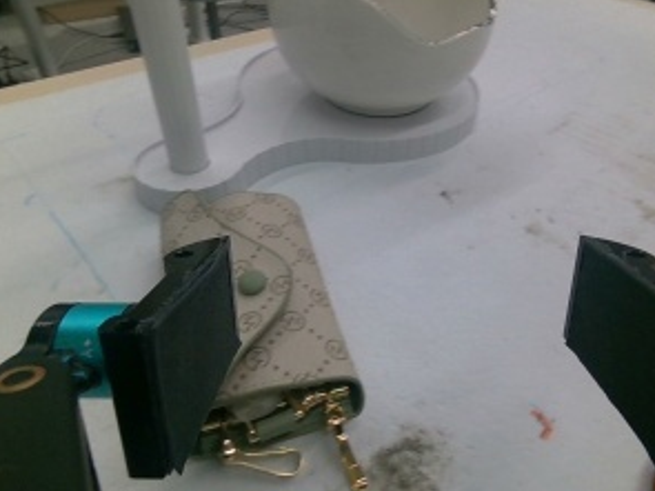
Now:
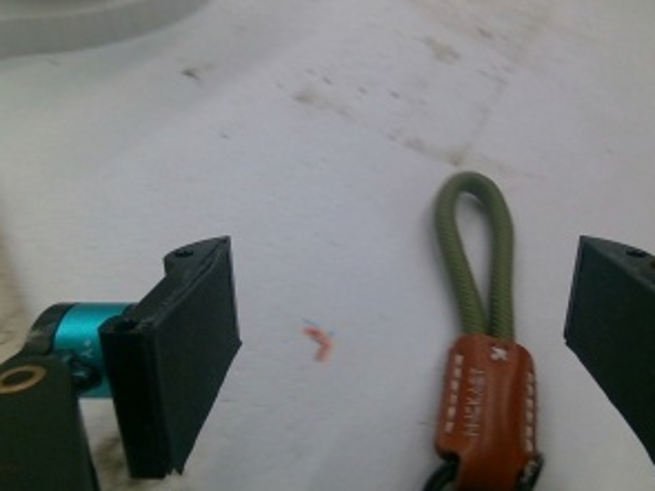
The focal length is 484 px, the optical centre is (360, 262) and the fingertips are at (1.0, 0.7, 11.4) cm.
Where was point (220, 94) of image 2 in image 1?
[467, 215]
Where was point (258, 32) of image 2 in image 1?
[497, 172]
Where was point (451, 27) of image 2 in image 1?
out of view
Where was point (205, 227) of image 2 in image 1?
[455, 314]
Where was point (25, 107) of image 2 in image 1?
[330, 198]
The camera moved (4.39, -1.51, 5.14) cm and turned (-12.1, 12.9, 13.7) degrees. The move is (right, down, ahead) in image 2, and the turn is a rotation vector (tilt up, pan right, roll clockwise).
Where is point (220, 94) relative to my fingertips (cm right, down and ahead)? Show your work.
Same point in image 1: (467, 215)
Lens distortion: small
With the camera's turn undone = (467, 215) rotated by (12.1, -12.9, -13.7) degrees = (332, 99)
Disparity in x = 332 − 220 = 112 px
Pixels from centre = 332 − 360 = -28 px
Depth = (focal length × move right − pixels from centre × move ahead) / disparity = (484 × 4.39 − (-28) × 5.14) / 112 = (2124.76 − (-143.92)) / 112 = 2268.68 / 112 = 20.3 cm
Right of the camera = (x − centre x) × depth / focal length = (220 − 360) × 20.3 / 484 = -5.9 cm
Down from the camera = (y − centre y) × depth / focal length = (94 − 262) × 20.3 / 484 = -7.0 cm
From the fingertips = (right, down, depth) − fingertips = (-5.9, -7.0, 20.3) − (1.0, 0.7, 11.4) = (-6.9, -7.7, 8.9) cm
If I closed now, would that point be between the fingertips? no
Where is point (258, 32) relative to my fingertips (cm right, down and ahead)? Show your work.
Same point in image 1: (497, 172)
Lens distortion: small
With the camera's turn undone = (497, 172) rotated by (12.1, -12.9, -13.7) degrees = (352, 47)
Disparity in x = 352 − 258 = 94 px
Pixels from centre = 352 − 360 = -8 px
Depth = (focal length × move right − pixels from centre × move ahead) / disparity = (484 × 4.39 − (-8) × 5.14) / 94 = (2124.76 − (-41.12)) / 94 = 2165.88 / 94 = 23.0 cm
Right of the camera = (x − centre x) × depth / focal length = (258 − 360) × 23.0 / 484 = -4.8 cm
Down from the camera = (y − centre y) × depth / focal length = (32 − 262) × 23.0 / 484 = -10.9 cm
From the fingertips = (right, down, depth) − fingertips = (-4.8, -10.9, 23.0) − (1.0, 0.7, 11.4) = (-5.8, -11.6, 11.6) cm
If I closed now, would that point be between the fingertips? no
